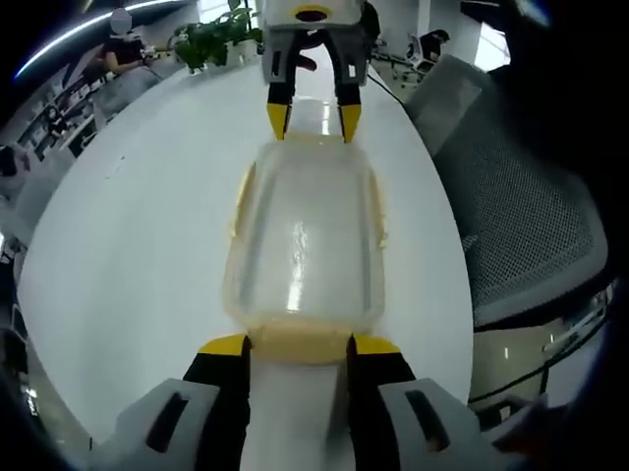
I'd like to know which is nearer the camera: the surface at (190, 309) or the surface at (474, 220).
Answer: The surface at (190, 309)
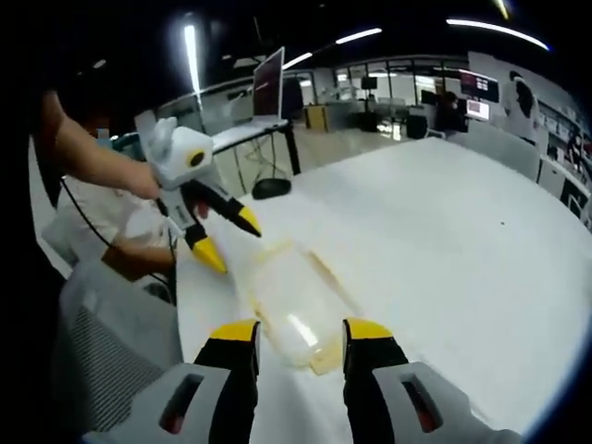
I'd like to know which is nearer the camera: the surface at (334, 96) or the surface at (266, 171).
Answer: The surface at (266, 171)
